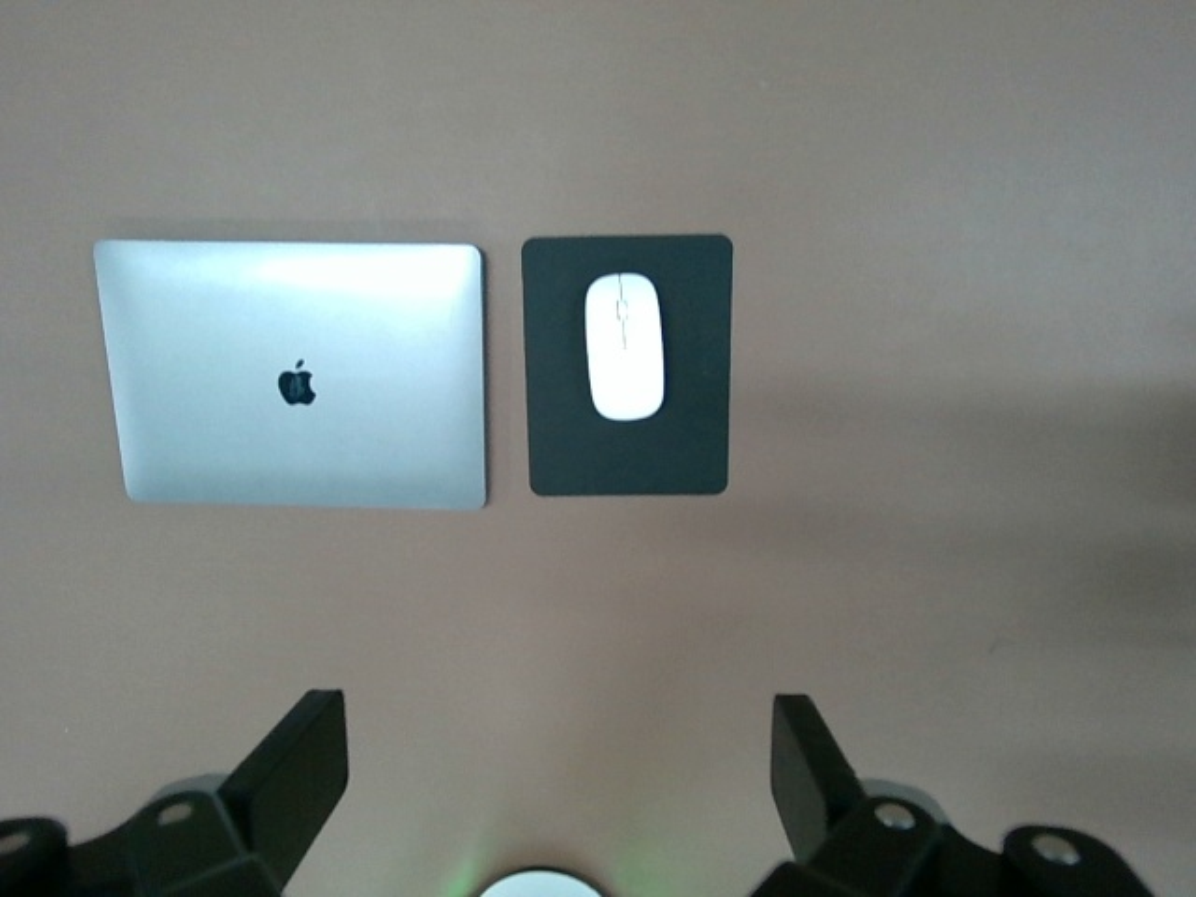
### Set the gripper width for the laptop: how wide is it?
Just about 209mm.

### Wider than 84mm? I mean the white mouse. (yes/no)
no

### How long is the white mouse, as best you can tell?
111mm end to end.

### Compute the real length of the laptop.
I make the laptop about 302mm.

